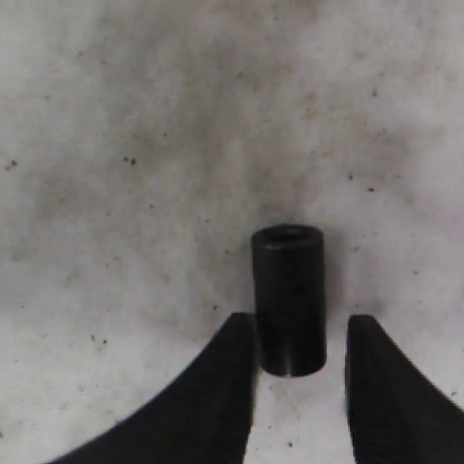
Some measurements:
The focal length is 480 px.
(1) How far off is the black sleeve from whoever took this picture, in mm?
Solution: 112 mm
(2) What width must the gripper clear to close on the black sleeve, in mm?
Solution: 17 mm
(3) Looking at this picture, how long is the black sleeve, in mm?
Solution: 37 mm
